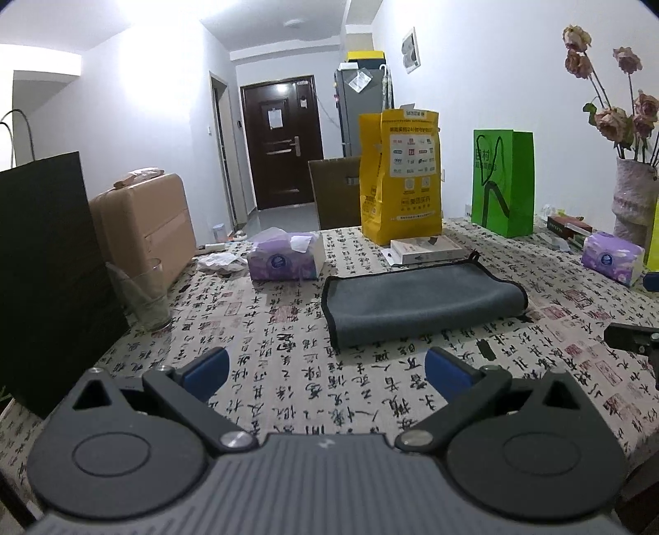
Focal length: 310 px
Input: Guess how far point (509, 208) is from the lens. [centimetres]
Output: 65
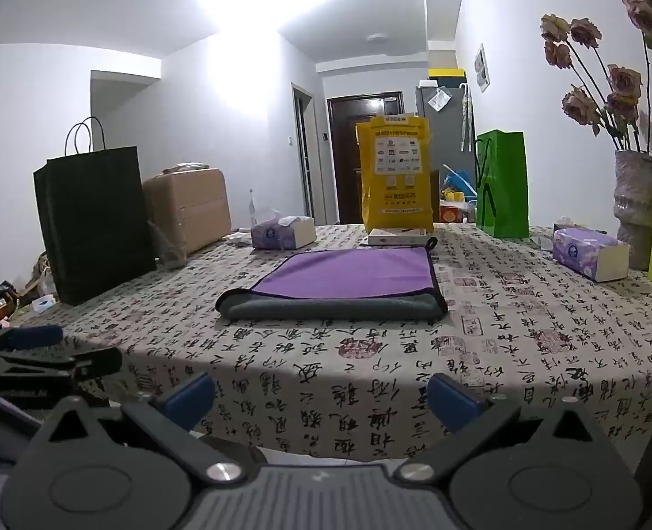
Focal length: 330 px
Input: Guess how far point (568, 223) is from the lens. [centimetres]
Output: 74
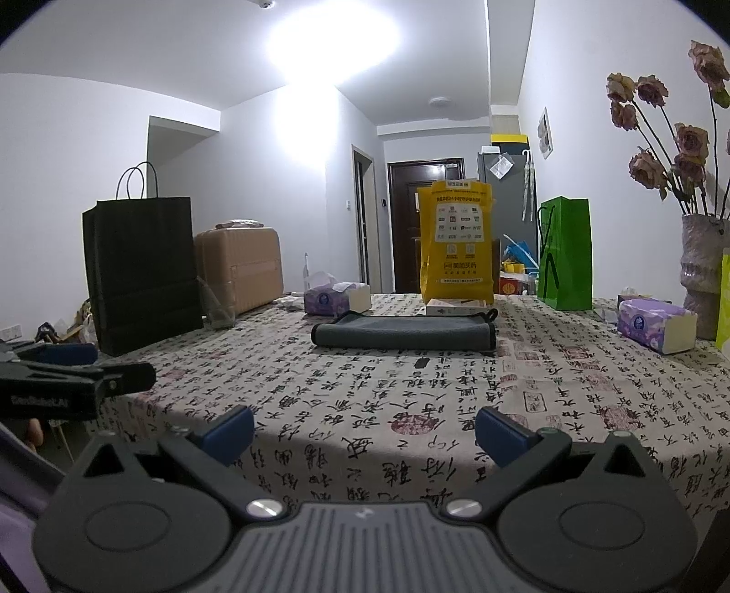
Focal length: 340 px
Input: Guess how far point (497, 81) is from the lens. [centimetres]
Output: 260
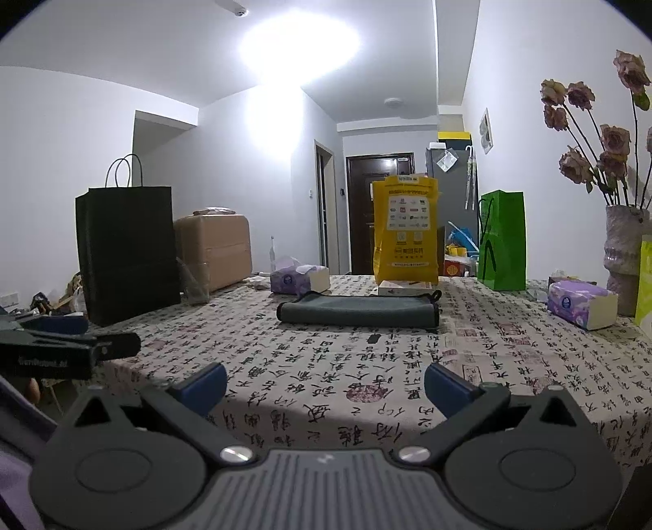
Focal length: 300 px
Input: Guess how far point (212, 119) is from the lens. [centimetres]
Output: 323
